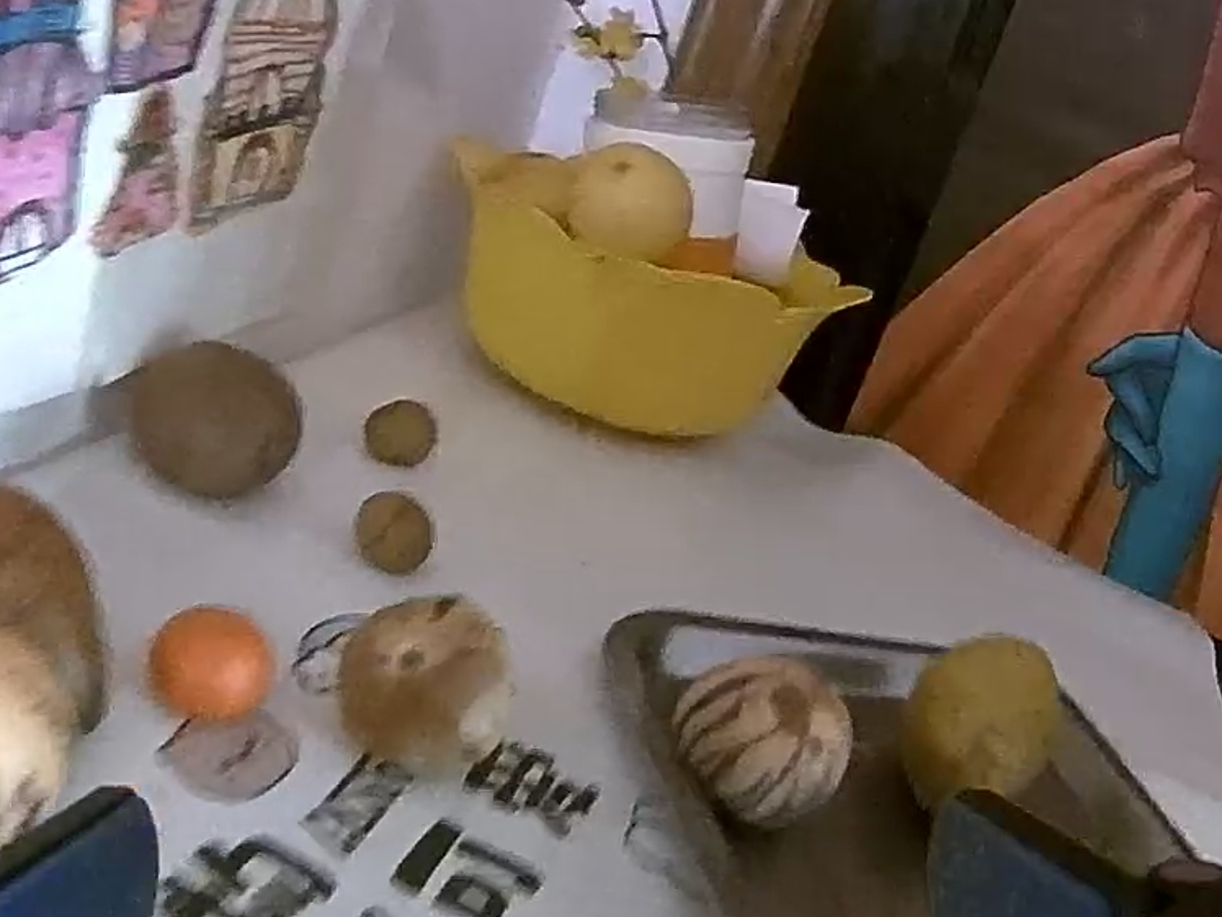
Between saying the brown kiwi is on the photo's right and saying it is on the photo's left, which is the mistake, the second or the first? the first
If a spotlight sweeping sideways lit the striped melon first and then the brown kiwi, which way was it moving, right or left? left
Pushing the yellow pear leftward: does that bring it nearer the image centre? yes
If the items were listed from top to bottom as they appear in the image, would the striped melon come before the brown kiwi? no
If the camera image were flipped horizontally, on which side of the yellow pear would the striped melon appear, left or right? right
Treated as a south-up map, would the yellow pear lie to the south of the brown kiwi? no
